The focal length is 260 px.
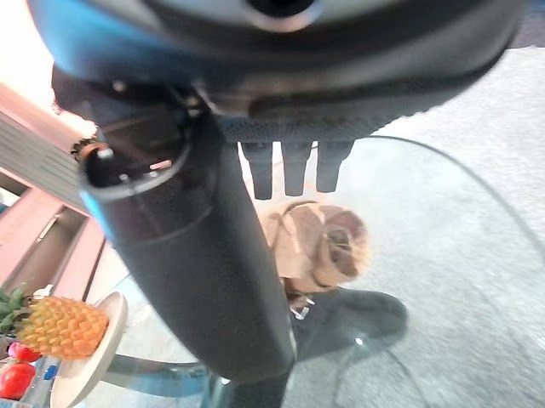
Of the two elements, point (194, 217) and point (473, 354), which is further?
point (473, 354)

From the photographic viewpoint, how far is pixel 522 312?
1.275 ft

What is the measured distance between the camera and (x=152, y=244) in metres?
0.066

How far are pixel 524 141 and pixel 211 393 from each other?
73.7 centimetres

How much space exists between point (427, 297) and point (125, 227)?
0.556 meters

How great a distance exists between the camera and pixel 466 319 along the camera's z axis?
1.406ft

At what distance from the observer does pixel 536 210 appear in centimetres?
45.5

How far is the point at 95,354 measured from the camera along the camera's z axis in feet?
1.371

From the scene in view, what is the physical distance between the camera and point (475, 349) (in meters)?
0.400

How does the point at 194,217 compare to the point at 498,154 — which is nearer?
the point at 194,217

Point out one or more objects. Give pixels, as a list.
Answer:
- pineapple [56, 327]
- cloth [319, 241]

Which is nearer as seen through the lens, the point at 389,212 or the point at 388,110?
the point at 388,110

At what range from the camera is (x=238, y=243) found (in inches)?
3.01

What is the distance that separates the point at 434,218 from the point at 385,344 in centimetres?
28.7

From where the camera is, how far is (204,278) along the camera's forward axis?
73 mm

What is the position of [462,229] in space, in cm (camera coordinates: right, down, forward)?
(38.3, 3.4, 51.6)

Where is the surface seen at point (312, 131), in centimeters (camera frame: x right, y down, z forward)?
(1.2, -2.2, 7.2)
